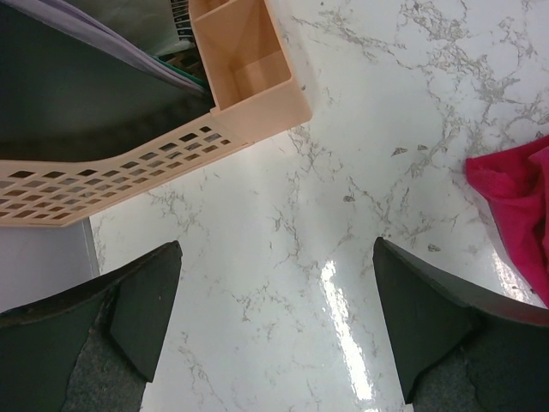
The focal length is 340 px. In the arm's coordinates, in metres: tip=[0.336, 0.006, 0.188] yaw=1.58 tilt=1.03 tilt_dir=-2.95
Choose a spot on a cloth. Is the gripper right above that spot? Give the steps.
Cloth: at (509, 176)
Where the gripper would land: (330, 249)
Error right in the image: about 0.147 m
Error up in the image: about 0.057 m
Image right, in the arm's axes = (cos(yaw), sin(yaw)) = (cos(1.58), sin(1.58)) = (-0.009, 1.000)
Image up, in the arm's axes = (-sin(yaw), cos(yaw)) = (-1.000, -0.009)
Move = error right * image right + error up * image up = 0.147 * (-0.009, 1.000) + 0.057 * (-1.000, -0.009) = (-0.058, 0.146) m
New position = tip + move = (0.336, 0.006) + (-0.058, 0.146) = (0.278, 0.152) m
Distance to move = sqrt((-0.058)^2 + 0.146^2) = 0.157 m
Lined up (within 0.02 m)? 0.157 >= 0.02, so no
